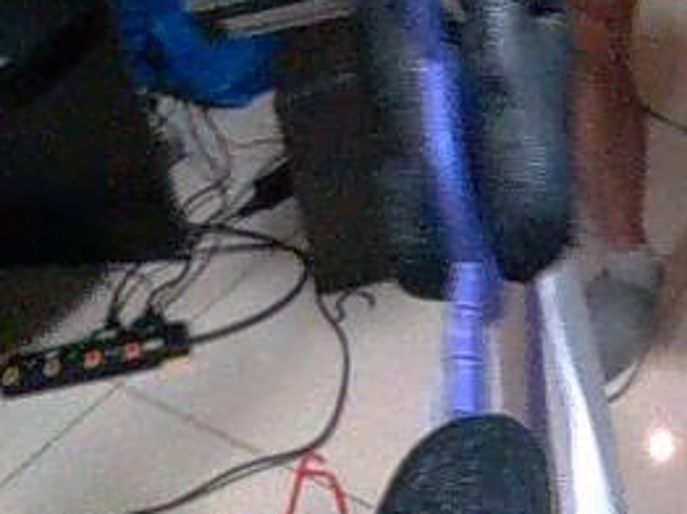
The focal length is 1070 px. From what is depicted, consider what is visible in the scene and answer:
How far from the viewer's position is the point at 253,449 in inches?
50.51

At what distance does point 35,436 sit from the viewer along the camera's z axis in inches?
52.35

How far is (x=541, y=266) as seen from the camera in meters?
0.159

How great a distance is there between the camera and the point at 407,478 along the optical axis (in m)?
0.078
